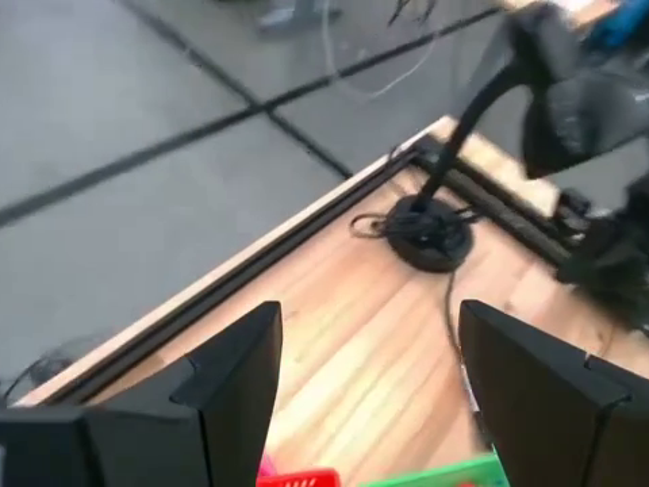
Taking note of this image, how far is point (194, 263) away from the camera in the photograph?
154.0 cm

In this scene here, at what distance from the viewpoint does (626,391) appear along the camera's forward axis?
0.06m

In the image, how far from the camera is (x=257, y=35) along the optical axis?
261.2 cm

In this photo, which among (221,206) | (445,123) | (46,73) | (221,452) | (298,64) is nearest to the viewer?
(221,452)

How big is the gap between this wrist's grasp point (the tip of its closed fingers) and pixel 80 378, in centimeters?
39.6

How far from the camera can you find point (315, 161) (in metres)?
2.02

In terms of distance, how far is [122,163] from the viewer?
1.76 metres

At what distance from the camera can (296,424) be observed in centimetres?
43.5

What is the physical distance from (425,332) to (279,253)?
205mm

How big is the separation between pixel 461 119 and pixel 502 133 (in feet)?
7.51

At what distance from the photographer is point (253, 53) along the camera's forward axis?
8.156 ft

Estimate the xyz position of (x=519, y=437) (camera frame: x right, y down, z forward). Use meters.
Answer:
(0.036, 0.035, 0.078)

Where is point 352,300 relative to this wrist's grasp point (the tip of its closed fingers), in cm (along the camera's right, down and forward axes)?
(2.2, 5.1, 43.3)

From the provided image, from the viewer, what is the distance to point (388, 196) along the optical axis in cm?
67.0

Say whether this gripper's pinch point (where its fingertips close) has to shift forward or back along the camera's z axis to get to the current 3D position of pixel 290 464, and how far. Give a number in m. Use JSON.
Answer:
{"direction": "forward", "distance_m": 0.302}

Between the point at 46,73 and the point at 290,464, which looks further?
the point at 46,73

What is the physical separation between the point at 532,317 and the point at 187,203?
55.10 inches

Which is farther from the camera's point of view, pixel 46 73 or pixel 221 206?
pixel 46 73

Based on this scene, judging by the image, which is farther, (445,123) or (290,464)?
(445,123)

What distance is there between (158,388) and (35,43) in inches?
103.03

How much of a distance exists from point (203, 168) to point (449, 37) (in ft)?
7.63

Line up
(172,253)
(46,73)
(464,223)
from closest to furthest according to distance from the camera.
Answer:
(464,223)
(172,253)
(46,73)

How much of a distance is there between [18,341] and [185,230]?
0.61 meters

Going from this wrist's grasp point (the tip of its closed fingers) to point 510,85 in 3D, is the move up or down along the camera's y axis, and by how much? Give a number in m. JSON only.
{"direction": "up", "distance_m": 0.180}

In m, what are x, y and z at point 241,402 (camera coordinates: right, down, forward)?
(-0.014, 0.026, 0.073)

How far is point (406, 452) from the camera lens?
44.1cm

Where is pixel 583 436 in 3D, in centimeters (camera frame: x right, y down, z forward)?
(3.7, 2.8, 6.2)
